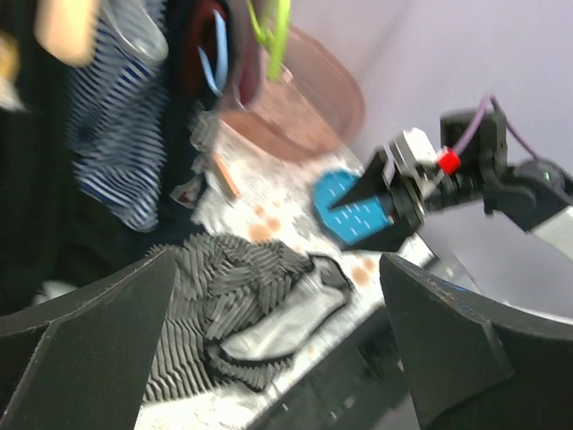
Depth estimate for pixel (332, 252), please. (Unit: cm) about 70.9 centimeters
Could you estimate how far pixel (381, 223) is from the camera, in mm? about 796 millimeters
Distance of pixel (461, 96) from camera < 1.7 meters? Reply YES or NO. YES
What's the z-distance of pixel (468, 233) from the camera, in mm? about 805 millimeters
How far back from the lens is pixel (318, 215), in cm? about 73.3 centimeters
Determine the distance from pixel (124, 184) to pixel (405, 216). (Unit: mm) about 376 millimeters
